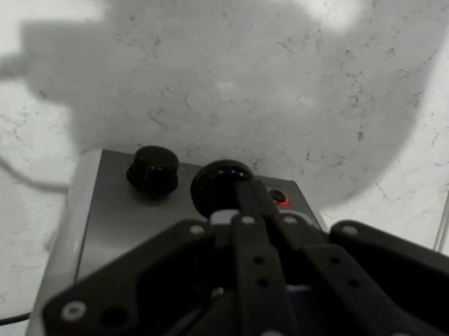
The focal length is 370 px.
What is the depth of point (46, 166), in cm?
25.7
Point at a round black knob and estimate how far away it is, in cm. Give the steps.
Location: (151, 174)
Endpoints: (128, 170), (177, 171)
Apparent span = √((177 − 128)² + (171 − 170)²) = 49 px
Real span ≈ 2.9 cm
Depth = focal length × real span ÷ apparent span = 370 × 2.9 ÷ 49 = 21.9 cm
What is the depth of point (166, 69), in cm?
22.6
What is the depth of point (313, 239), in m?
0.12
